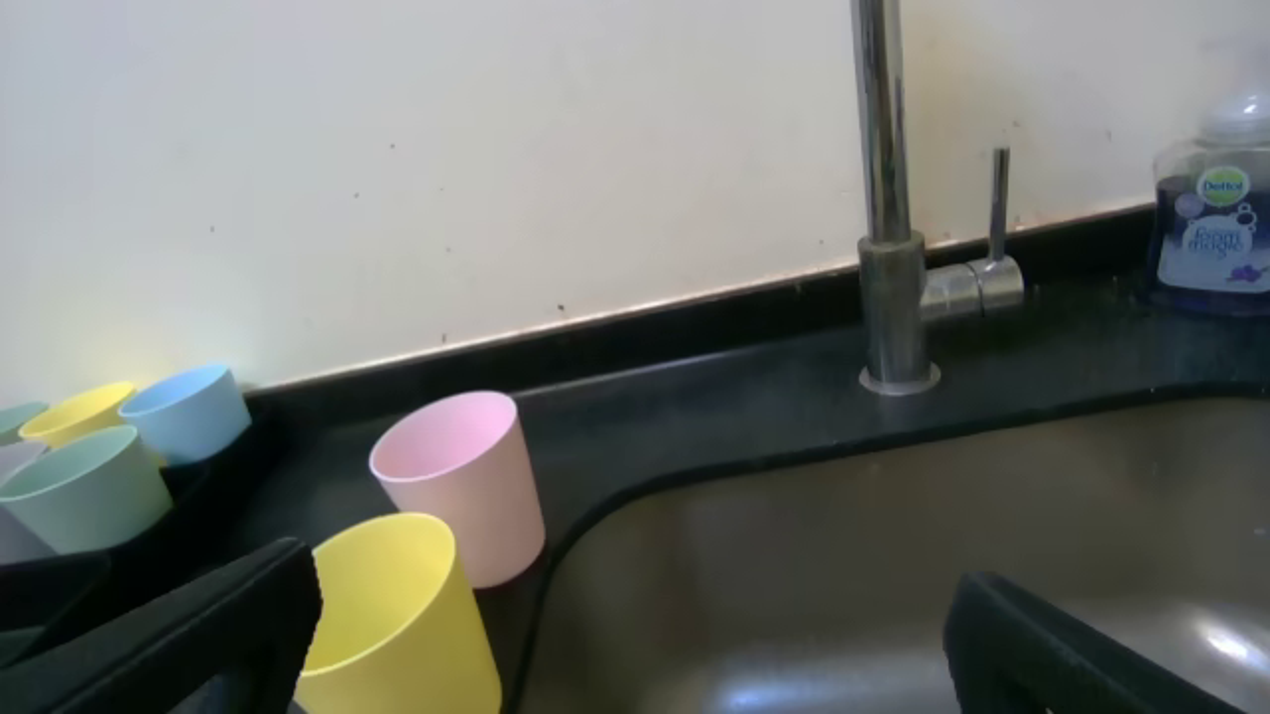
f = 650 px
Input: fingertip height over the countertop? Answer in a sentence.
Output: The tips are 16.7 cm up.
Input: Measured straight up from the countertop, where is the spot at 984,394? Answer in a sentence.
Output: Its height is 0.0 cm.
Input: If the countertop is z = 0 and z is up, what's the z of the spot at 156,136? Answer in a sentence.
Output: It's 24.4 cm up.
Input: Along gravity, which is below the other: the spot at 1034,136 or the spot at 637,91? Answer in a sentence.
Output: It's the spot at 1034,136.
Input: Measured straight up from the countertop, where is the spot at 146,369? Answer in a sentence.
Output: Its height is 7.9 cm.
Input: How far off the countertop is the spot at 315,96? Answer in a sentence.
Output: It's 24.1 cm up.
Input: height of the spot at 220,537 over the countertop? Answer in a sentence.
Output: It's 0.0 cm up.
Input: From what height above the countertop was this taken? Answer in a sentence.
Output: The camera is at 24.2 cm.
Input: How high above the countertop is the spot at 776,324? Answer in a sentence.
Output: Its height is 1.6 cm.
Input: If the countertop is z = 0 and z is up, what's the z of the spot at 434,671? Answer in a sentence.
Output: It's 6.3 cm up.
